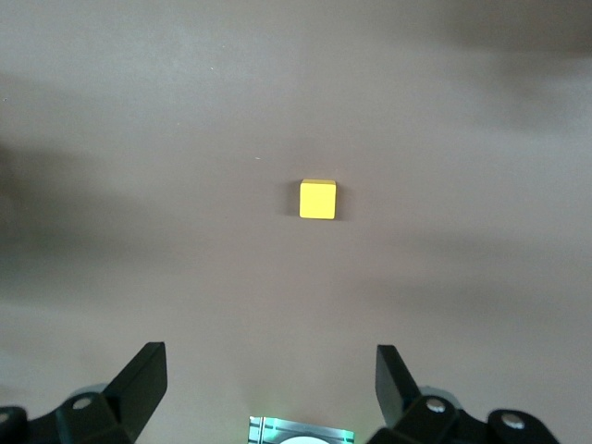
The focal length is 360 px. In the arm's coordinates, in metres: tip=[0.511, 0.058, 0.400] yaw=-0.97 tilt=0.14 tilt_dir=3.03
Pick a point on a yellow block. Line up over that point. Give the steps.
Yellow block: at (317, 193)
Spot straight below the gripper: (311, 208)
Gap right in the image ≈ 0.009 m
Gap up in the image ≈ 0.022 m
Image right, in the arm's axes = (cos(yaw), sin(yaw)) = (cos(-0.97), sin(-0.97)) = (0.565, -0.825)
Image up, in the arm's axes = (-sin(yaw), cos(yaw)) = (0.825, 0.565)
Move = gap right × image right + gap up × image up = 0.009 × (0.565, -0.825) + 0.022 × (0.825, 0.565) = (0.023, 0.005) m
Target = tip + move = (0.511, 0.058) + (0.023, 0.005) = (0.534, 0.063) m
Distance to move = √(0.023² + 0.005²) = 0.024 m
Lined up already (within 0.02 m)? 0.024 ≥ 0.02, so no
